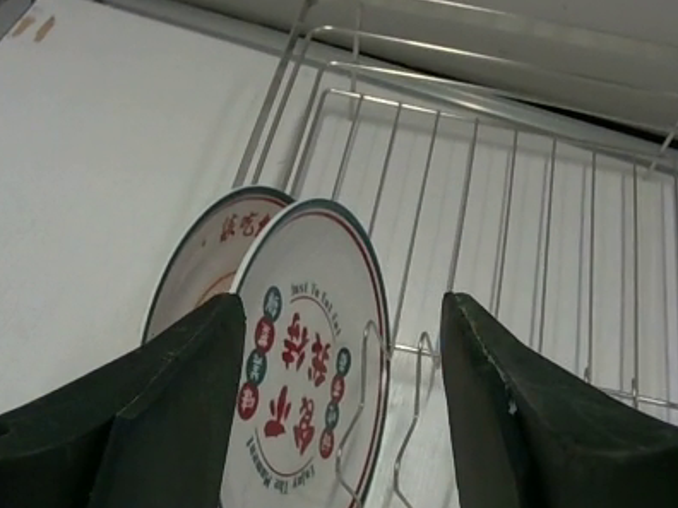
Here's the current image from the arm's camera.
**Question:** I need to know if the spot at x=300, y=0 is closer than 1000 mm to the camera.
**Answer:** yes

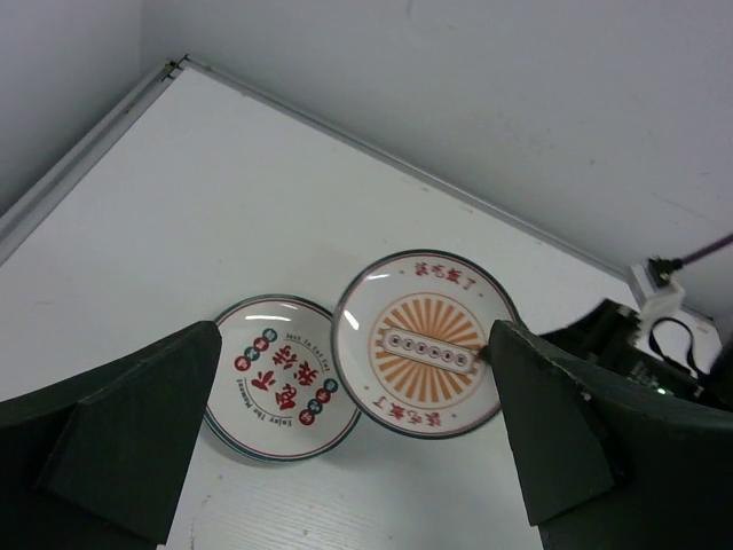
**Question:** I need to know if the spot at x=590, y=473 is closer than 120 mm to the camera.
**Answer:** yes

